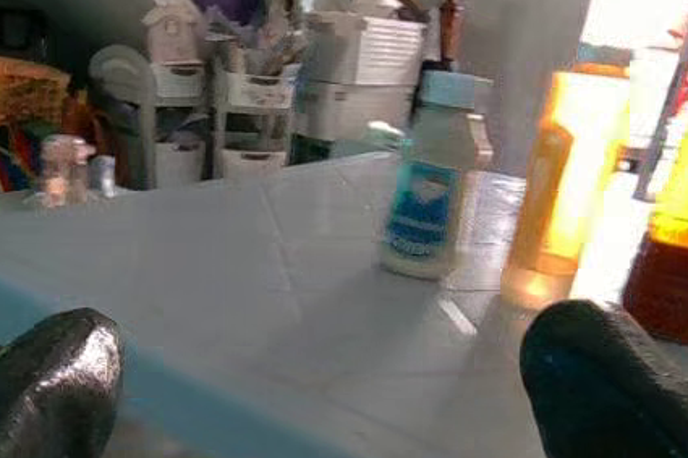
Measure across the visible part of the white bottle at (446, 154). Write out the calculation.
Real size ≈ 13.1 cm
Edges: (416, 275), (467, 76)
Size in the image = √((467 - 416)² + (275 - 76)²) = 205 px
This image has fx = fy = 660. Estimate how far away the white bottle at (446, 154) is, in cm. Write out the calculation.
Distance from the camera = focal length × real size / size in the image = 660 × 13.1 / 205 = 42.2 cm
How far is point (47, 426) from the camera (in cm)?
7.4
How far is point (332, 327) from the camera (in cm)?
36.5
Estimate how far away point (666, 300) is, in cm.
40.7
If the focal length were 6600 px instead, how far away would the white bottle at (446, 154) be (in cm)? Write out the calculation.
Distance from the camera = focal length × real size / size in the image = 6600 × 13.1 / 205 = 421.8 cm
